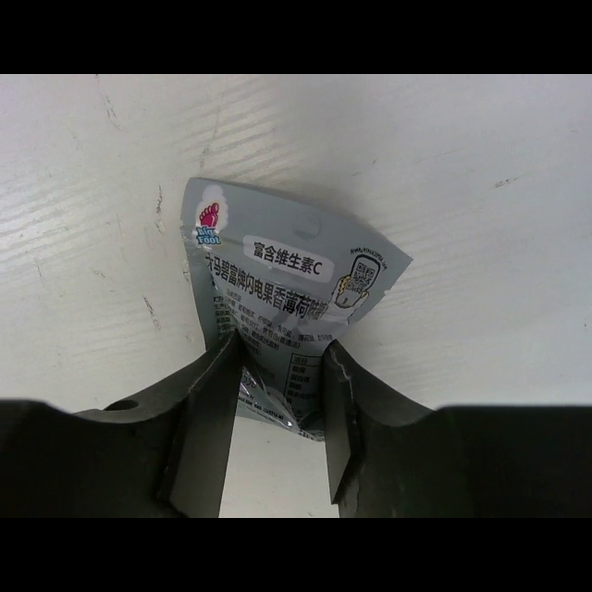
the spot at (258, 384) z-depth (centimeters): 13
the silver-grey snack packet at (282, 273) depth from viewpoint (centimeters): 11
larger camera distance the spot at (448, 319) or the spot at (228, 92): spot at (448, 319)
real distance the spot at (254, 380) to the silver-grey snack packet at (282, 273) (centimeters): 5
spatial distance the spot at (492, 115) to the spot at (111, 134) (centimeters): 12
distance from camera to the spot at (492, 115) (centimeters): 11
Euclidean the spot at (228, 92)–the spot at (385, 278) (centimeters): 8
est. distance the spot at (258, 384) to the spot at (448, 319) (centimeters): 8
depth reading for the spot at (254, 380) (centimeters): 14
